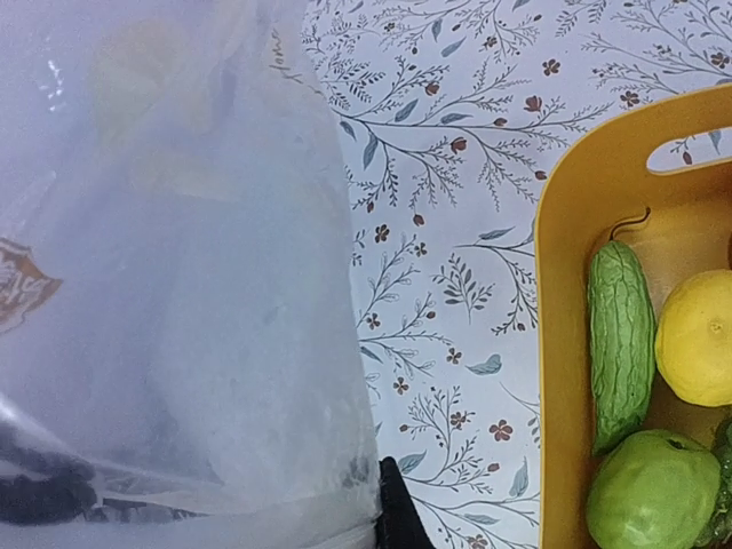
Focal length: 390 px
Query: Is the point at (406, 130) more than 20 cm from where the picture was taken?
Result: yes
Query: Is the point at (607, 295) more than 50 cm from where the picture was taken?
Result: no
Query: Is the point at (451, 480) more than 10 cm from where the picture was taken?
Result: yes
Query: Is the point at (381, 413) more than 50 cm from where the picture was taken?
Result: no
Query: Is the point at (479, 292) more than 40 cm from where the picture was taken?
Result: no
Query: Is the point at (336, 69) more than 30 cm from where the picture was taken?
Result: yes
